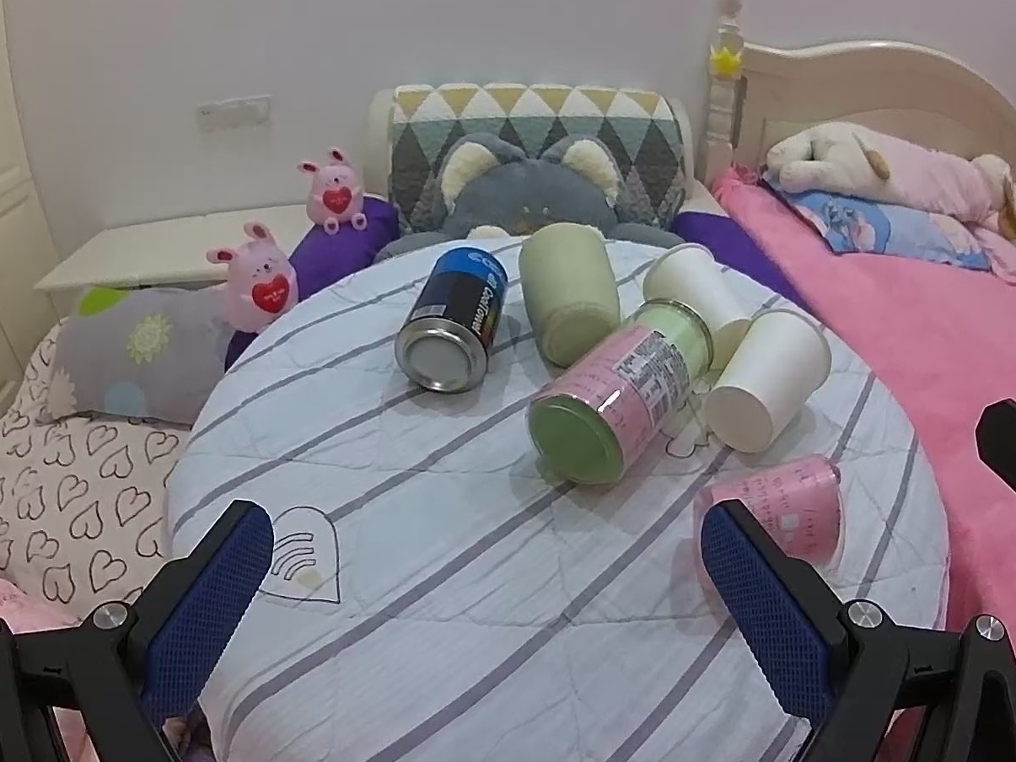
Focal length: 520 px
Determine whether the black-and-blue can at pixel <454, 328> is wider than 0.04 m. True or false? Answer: true
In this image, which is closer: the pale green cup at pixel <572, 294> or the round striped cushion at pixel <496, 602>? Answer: That's the round striped cushion.
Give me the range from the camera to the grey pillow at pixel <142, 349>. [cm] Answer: Around 91 cm.
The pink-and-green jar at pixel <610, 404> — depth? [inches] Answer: Estimated at 10 in.
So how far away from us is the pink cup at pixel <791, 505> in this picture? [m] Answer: 0.20 m from the camera.
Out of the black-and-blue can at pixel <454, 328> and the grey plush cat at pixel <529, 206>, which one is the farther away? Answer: That would be the grey plush cat.
